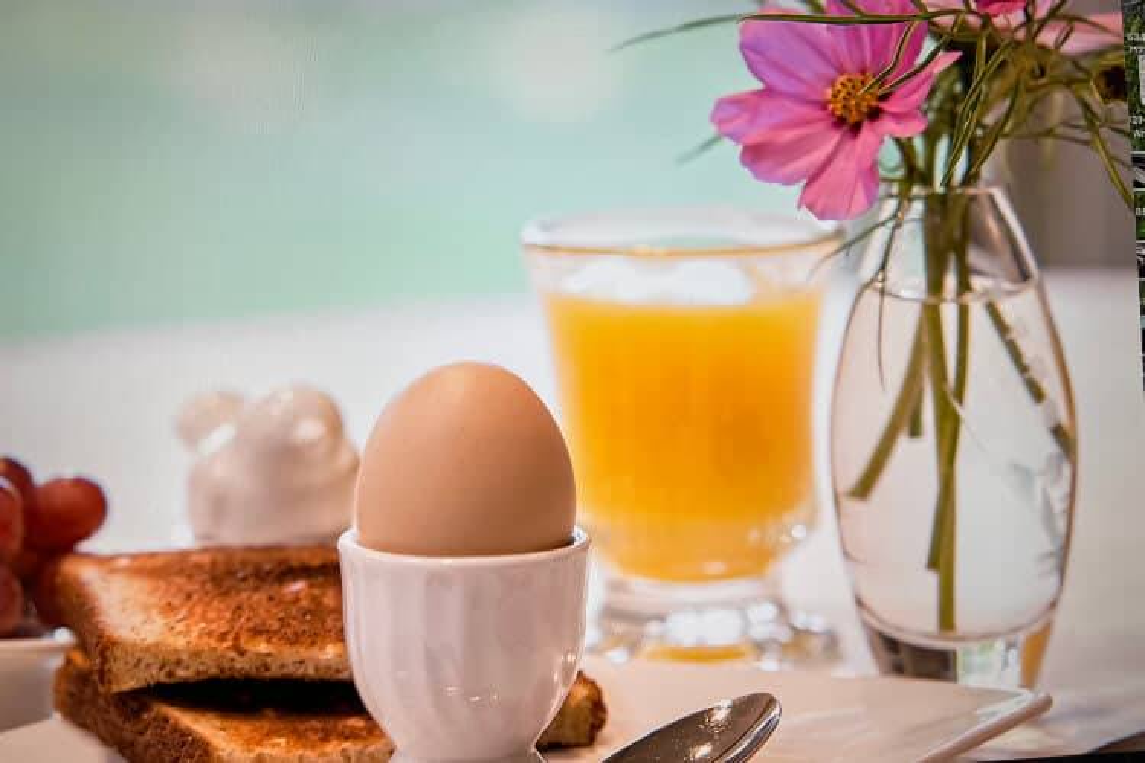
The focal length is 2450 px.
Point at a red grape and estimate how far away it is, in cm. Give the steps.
Position in the image: (64, 513)
Edge pixels: (28, 542), (98, 487)
Span in pixels = sqrt((98 - 28)^2 + (542 - 487)^2) = 89 px
Physical span: about 2.3 cm
Distance = focal length * physical span / span in pixels = 2450 * 2.3 / 89 = 63.3 cm
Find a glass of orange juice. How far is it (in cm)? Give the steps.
Position in the image: (687, 415)
Edge pixels: (669, 211), (712, 656)
Span in pixels = sqrt((712 - 669)^2 + (656 - 211)^2) = 447 px
Physical span: about 11.9 cm
Distance = focal length * physical span / span in pixels = 2450 * 11.9 / 447 = 65.2 cm
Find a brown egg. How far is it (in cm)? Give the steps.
Position in the image: (464, 469)
Edge pixels: (358, 478), (568, 460)
Span in pixels = sqrt((568 - 358)^2 + (478 - 460)^2) = 211 px
Physical span: about 4.0 cm
Distance = focal length * physical span / span in pixels = 2450 * 4.0 / 211 = 46.4 cm
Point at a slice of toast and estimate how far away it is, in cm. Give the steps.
Position in the image: (206, 614)
Edge pixels: (63, 614), (341, 617)
Span in pixels = sqrt((341 - 63)^2 + (617 - 614)^2) = 278 px
Physical span: about 6.2 cm
Distance = focal length * physical span / span in pixels = 2450 * 6.2 / 278 = 54.6 cm
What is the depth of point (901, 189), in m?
0.566
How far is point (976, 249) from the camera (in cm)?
56.5
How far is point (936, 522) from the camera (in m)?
0.563
